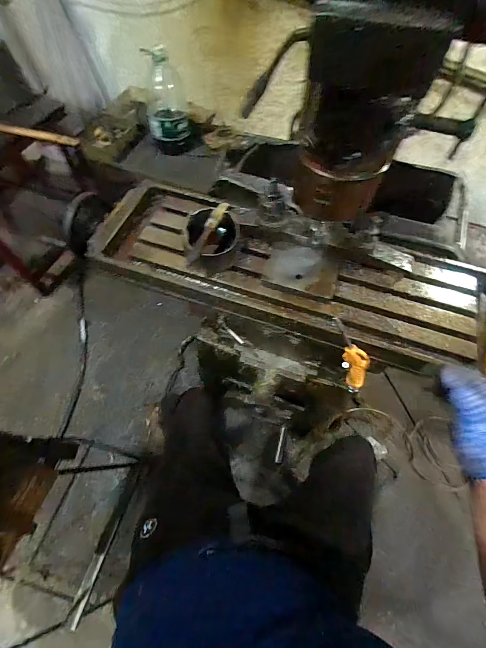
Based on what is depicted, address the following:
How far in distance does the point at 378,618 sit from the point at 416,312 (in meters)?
1.179

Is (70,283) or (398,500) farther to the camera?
(70,283)

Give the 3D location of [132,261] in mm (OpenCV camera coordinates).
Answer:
(-218, -123, 593)

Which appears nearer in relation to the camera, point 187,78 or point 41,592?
point 41,592

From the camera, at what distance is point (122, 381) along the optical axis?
134.4 cm

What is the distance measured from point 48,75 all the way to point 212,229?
1.873 meters

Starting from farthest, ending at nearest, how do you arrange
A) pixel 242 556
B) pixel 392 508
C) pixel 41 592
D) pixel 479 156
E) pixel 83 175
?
pixel 83 175
pixel 479 156
pixel 392 508
pixel 41 592
pixel 242 556

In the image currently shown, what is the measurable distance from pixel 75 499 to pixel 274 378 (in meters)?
1.030

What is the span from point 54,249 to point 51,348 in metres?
0.529

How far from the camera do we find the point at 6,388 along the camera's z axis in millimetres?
1447

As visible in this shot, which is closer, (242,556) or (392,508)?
(242,556)

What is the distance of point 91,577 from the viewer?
2.609 ft

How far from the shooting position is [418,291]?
56.3 cm

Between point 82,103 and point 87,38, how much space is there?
0.304 m

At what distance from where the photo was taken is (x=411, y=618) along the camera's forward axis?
3.367 ft

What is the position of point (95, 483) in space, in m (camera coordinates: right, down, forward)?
(-0.586, 0.630, 1.192)

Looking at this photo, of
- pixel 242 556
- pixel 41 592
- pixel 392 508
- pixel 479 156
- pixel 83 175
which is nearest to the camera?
pixel 242 556

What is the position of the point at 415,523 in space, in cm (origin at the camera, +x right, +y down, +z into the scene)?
(65.1, 75.4, 114.0)

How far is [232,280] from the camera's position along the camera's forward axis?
0.566m

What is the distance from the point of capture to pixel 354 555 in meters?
0.512

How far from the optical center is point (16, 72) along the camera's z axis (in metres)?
1.197

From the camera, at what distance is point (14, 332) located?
1544 mm

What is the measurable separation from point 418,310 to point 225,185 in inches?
19.35
